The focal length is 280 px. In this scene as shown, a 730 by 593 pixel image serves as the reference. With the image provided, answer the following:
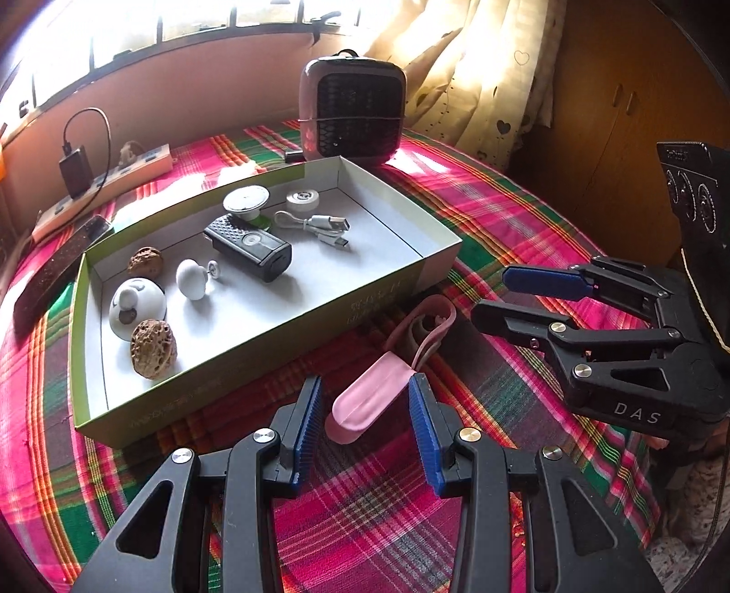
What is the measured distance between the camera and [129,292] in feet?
0.404

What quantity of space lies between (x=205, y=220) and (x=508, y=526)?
0.248m

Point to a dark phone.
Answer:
(55, 269)

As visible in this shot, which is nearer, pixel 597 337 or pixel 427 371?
pixel 597 337

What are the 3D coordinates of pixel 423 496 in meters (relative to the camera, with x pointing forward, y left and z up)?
(0.107, -0.027, -0.086)

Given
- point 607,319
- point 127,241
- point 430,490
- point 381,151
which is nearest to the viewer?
point 430,490

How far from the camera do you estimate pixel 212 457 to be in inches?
2.69

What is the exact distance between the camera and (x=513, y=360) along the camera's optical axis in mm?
159

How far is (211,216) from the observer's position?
192 mm

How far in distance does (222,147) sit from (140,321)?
33.4 centimetres

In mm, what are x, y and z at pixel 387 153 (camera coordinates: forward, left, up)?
(285, -25, 179)

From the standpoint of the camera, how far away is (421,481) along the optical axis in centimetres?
11.2

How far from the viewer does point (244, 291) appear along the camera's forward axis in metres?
0.166

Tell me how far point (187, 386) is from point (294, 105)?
577mm

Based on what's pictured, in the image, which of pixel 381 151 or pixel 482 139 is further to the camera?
pixel 482 139

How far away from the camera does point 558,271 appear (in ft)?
0.447

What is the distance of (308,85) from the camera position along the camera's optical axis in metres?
0.209

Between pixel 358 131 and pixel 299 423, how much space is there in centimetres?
28.3

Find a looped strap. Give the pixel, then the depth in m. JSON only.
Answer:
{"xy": [370, 402], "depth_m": 0.114}
